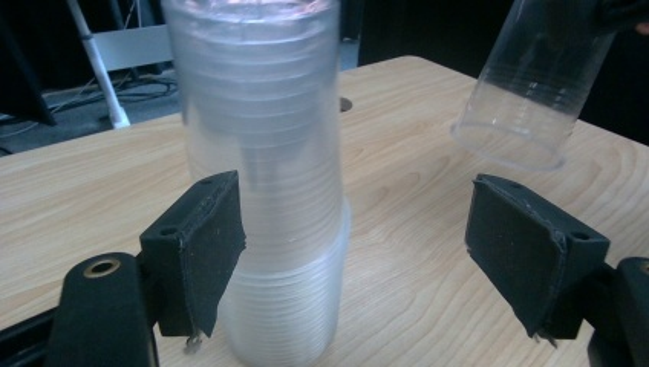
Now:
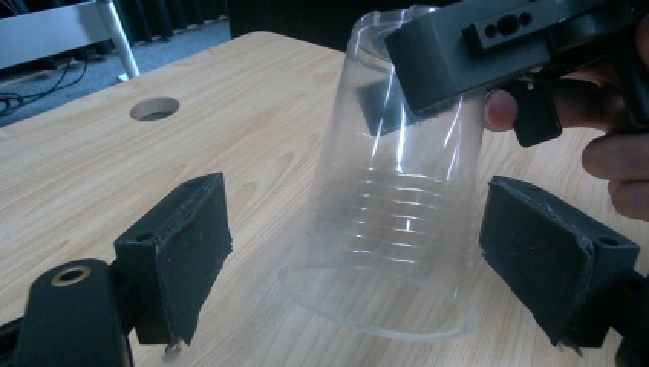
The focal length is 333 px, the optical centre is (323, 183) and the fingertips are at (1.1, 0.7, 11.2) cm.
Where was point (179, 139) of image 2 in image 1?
[355, 130]
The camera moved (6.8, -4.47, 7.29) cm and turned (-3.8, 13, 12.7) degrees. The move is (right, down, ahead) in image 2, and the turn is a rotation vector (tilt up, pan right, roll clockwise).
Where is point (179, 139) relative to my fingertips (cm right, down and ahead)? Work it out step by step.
Same point in image 1: (355, 130)
Lens distortion: small
Corrected for the turn = (355, 130) rotated by (3.8, -13, -12.7) degrees = (264, 109)
Parallax in x = 264 - 179 = 85 px
Pixels from centre = 264 - 323 = -59 px
Depth = (focal length · move right - pixels from centre · move ahead) / parallax = (333 · 6.8 - (-59) · 7.29) / 85 = (2264.4 - (-430.11)) / 85 = 2694.51 / 85 = 31.7 cm
Right of the camera = (x - centre x) · depth / focal length = (179 - 323) · 31.7 / 333 = -13.7 cm
Down from the camera = (y - centre y) · depth / focal length = (139 - 183) · 31.7 / 333 = -4.2 cm
Offset = (right, down, depth) - fingertips = (-13.7, -4.2, 31.7) - (1.1, 0.7, 11.2) = (-14.8, -4.9, 20.5) cm
Would closing now pinch that exact spot? no
